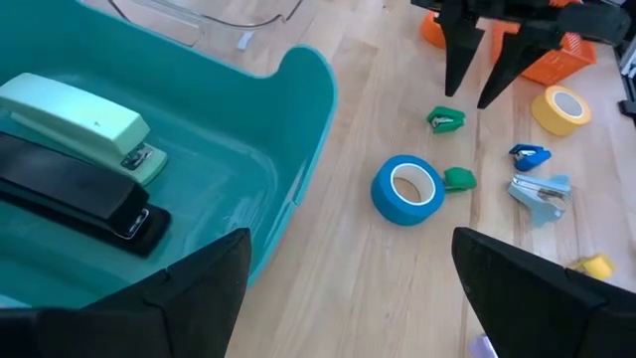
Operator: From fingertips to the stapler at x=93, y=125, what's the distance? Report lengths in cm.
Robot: ~20 cm.
